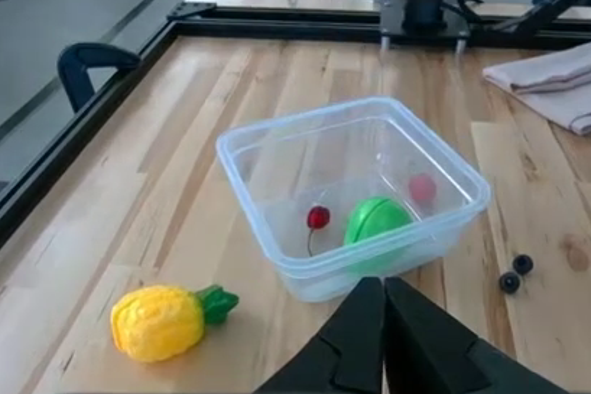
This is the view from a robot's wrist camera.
Q1. If the frame were rotated by one half-turn, where would the green fruit at x=380, y=215 sit relative to the yellow fruit at x=162, y=315, left or right?
A1. Left.

Q2. Which side of the green fruit at x=380, y=215, right or left in the image, would need padding to protect it from a sideways knock against the yellow fruit at x=162, y=315?
A2. Left.

